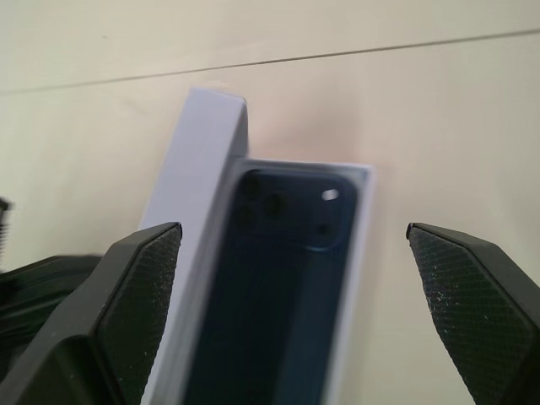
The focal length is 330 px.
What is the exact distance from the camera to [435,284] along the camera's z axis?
8.8 centimetres

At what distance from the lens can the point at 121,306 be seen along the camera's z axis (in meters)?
0.062

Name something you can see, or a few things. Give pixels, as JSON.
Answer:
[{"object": "white box", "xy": [363, 180]}, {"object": "phone", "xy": [278, 279]}]

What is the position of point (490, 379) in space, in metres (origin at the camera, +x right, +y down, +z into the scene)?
(0.045, 0.035, 0.066)

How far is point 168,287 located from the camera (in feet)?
0.298

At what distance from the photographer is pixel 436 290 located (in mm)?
88

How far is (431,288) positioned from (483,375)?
2.6cm

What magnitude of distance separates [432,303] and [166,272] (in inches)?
2.85

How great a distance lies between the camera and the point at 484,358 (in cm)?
6.7

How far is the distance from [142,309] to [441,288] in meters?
0.073

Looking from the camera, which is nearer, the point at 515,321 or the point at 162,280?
the point at 515,321

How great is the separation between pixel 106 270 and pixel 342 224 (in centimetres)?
12.6

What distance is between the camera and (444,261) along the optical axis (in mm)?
84

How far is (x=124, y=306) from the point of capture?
63 mm

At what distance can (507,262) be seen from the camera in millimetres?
70

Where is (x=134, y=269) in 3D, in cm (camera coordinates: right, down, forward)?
(-2.7, 1.4, 6.9)

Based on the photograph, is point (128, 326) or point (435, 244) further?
point (435, 244)
